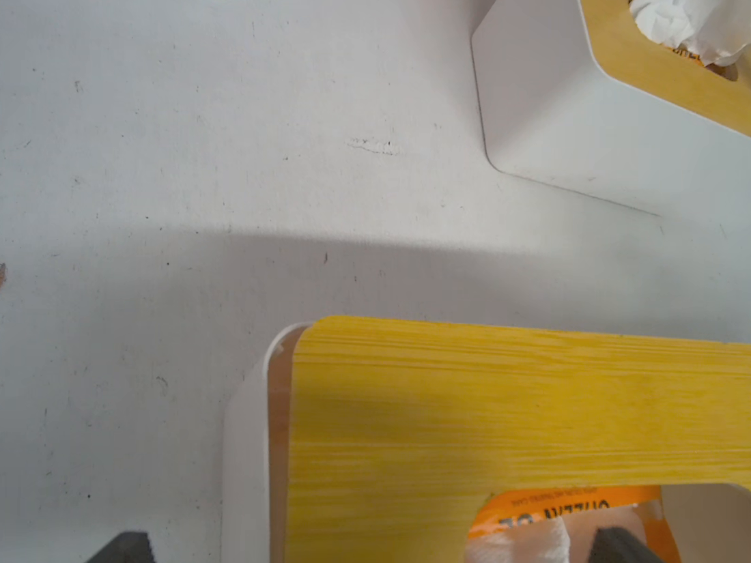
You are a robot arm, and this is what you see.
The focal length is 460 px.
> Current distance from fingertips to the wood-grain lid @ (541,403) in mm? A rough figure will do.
77 millimetres
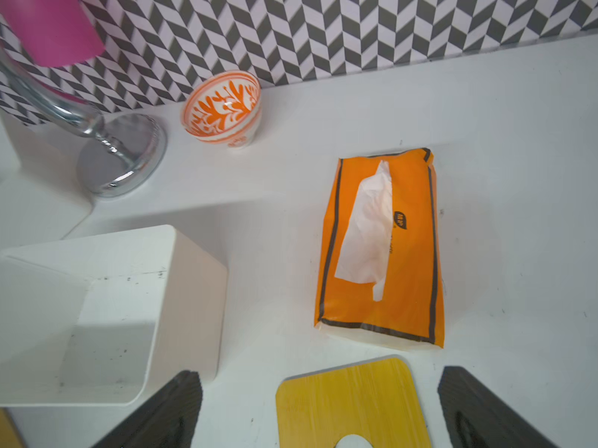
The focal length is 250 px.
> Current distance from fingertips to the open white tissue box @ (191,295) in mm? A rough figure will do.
164 millimetres
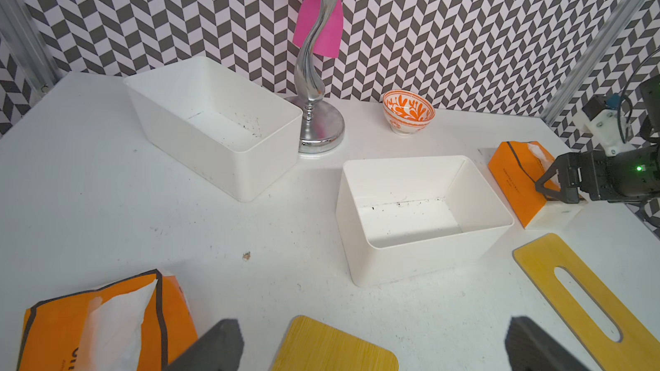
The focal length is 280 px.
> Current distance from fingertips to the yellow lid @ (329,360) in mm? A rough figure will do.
248 millimetres
